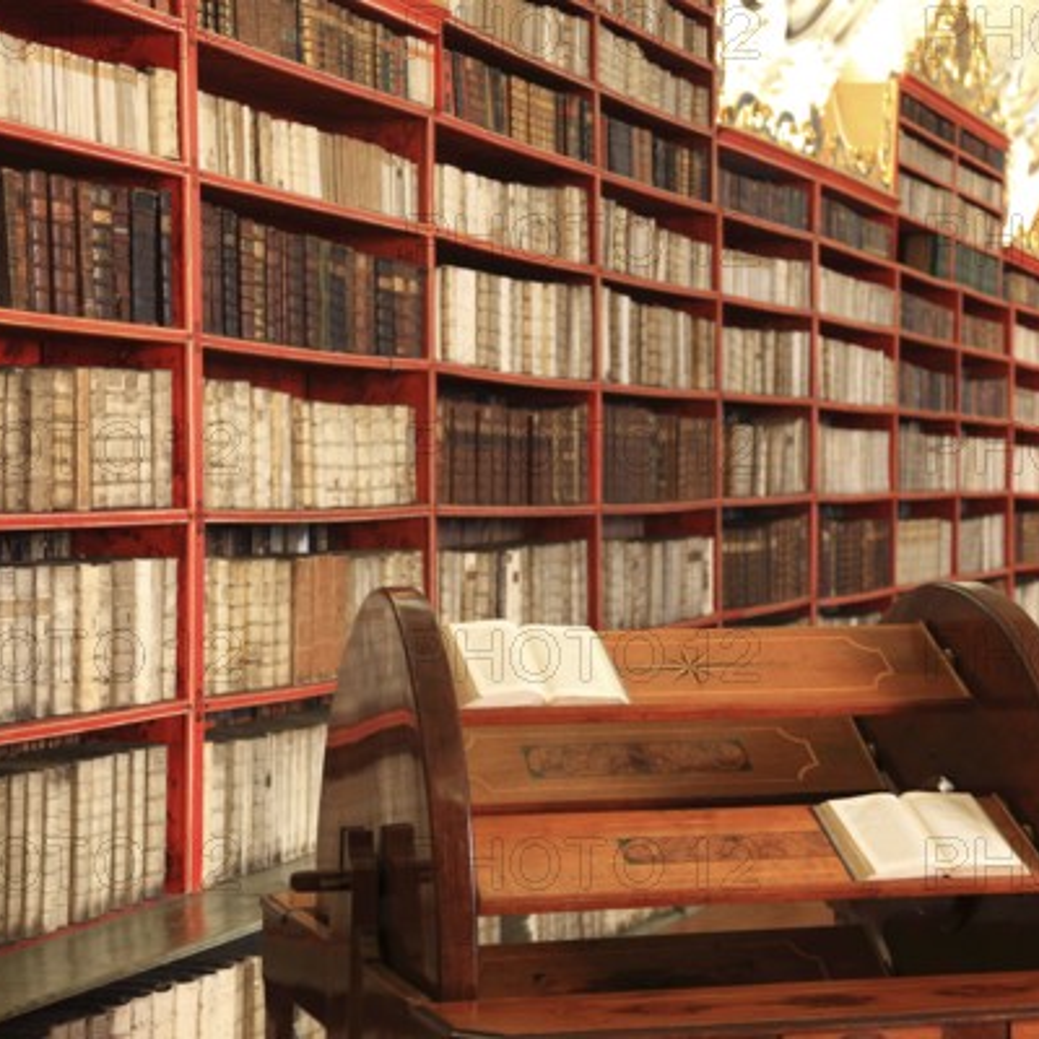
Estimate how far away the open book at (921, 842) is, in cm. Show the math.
Endpoints: (814, 808), (1027, 866)
Actual span ≈ 29.5 cm
Apparent span = √((1027 - 814)² + (866 - 808)²) = 221 px
Focal length ≈ 1840 px
Depth = focal length · actual span / apparent span = 1840 · 29.5 / 221 = 245.6 cm
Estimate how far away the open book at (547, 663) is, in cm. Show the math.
Endpoints: (452, 664), (611, 660)
Actual span ≈ 22.4 cm
Apparent span = √((611 - 452)² + (664 - 660)²) = 159 px
Depth = focal length · actual span / apparent span = 1840 · 22.4 / 159 = 259.2 cm
